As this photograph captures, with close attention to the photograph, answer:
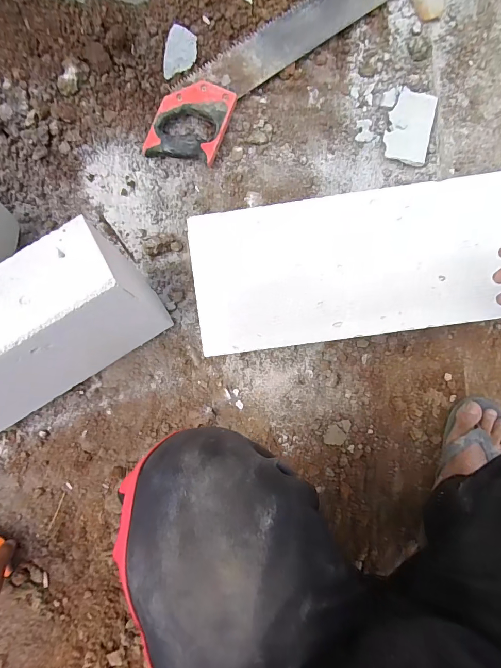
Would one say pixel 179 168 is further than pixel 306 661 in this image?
Yes

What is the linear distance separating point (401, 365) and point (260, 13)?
1.987 ft

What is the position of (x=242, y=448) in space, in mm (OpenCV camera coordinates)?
(-5, 75, 228)

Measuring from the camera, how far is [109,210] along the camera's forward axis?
586 millimetres

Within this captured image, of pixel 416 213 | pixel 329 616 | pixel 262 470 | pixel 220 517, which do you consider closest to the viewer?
pixel 220 517

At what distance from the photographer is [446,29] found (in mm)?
561

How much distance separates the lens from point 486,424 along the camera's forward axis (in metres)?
0.527

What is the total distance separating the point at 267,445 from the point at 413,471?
9.73 inches

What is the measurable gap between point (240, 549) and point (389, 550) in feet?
1.686

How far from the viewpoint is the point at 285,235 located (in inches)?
18.94

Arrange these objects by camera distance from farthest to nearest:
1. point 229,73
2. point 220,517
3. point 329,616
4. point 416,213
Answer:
point 229,73, point 416,213, point 329,616, point 220,517

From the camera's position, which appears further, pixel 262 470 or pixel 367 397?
pixel 367 397

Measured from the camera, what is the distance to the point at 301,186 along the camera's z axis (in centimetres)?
58.1

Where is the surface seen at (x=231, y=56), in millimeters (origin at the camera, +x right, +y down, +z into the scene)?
(-30, -443, 558)

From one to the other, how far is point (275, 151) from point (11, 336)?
46.9 centimetres

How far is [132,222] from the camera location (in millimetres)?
585

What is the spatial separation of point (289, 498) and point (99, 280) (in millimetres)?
297

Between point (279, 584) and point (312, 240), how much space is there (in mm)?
398

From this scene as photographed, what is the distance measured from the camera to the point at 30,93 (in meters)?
0.560

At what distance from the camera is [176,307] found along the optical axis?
1.933 feet

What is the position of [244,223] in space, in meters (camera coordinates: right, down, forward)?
(-0.008, -0.151, 0.476)

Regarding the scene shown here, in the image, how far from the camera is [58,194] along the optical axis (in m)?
0.589

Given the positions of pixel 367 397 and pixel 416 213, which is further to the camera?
pixel 367 397
